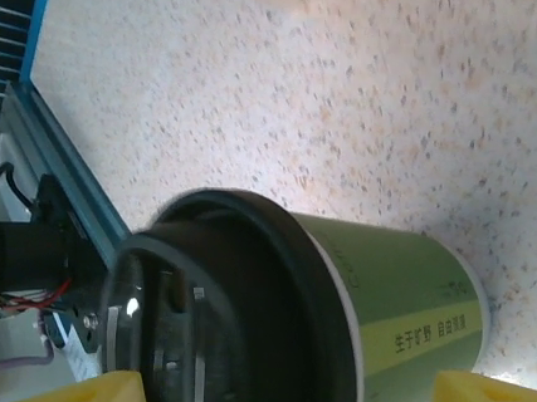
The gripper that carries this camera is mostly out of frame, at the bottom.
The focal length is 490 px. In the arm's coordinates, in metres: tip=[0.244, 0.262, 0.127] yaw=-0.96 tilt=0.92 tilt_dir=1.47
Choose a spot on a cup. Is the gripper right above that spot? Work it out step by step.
Cup: at (404, 308)
Where the gripper would land: (317, 386)
Offset right in the picture ~ -0.004 m
Offset up in the picture ~ 0.011 m
Picture right, in the arm's axes = (cos(yaw), sin(yaw)) = (cos(-0.96), sin(-0.96)) = (0.574, -0.819)
Picture up, in the arm's axes = (-sin(yaw), cos(yaw)) = (0.819, 0.574)
Move = offset right * picture right + offset up * picture up = -0.004 * (0.574, -0.819) + 0.011 * (0.819, 0.574) = (0.007, 0.010) m
Target = tip + move = (0.244, 0.262) + (0.007, 0.010) = (0.251, 0.272) m
Distance to move = sqrt(0.007**2 + 0.010**2) = 0.012 m
Lined up (within 0.02 m)? 0.012 < 0.02, so yes
